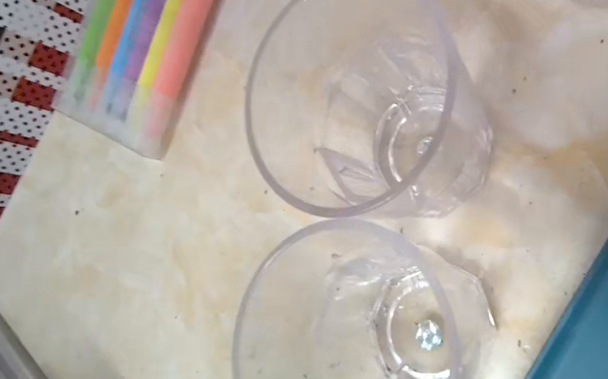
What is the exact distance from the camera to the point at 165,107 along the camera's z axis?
0.347 m

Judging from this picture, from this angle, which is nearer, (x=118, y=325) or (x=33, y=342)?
(x=118, y=325)

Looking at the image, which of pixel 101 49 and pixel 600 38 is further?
pixel 101 49

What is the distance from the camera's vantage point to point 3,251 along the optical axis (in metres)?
0.426

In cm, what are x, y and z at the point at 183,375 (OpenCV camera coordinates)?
(-6.7, 10.4, 31.1)

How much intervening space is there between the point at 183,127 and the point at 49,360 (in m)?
0.175

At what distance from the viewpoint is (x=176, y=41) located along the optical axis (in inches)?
13.52

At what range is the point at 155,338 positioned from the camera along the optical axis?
0.328 m

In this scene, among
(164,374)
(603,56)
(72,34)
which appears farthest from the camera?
(72,34)

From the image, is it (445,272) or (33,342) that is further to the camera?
(33,342)

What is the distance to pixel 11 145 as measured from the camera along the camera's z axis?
1.613ft

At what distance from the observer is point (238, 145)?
316 mm

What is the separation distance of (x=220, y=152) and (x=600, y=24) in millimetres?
227

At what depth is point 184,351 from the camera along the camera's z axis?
0.314 m

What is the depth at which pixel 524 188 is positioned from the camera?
21.1 cm

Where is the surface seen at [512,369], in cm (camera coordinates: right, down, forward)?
(9.5, 7.7, 20.2)

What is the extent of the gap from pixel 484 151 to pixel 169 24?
0.223 meters

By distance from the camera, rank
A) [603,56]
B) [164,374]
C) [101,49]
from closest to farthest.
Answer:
[603,56] < [164,374] < [101,49]

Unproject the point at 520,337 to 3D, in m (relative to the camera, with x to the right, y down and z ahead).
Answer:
(0.099, 0.063, 0.202)

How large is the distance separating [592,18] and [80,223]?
1.141ft

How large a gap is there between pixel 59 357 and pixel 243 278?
157 millimetres

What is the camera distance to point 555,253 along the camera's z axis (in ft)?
0.651

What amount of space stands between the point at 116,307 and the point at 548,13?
0.309 meters
